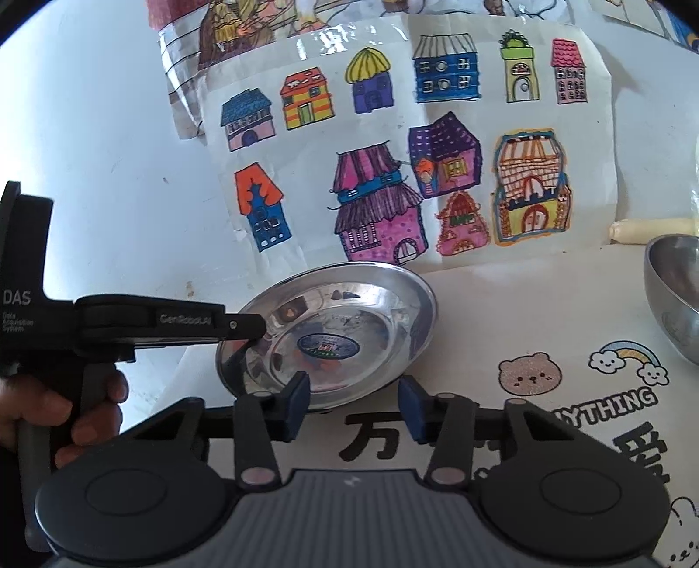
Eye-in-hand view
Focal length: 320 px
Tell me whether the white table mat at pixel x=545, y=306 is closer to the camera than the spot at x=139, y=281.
Yep
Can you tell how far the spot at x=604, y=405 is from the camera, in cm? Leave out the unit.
12.7
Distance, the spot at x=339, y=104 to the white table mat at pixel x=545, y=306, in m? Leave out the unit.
0.221
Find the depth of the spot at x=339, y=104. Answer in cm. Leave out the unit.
22.2
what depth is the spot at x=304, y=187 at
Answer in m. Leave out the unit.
0.262
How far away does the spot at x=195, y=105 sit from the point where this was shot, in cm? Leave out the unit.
22.2
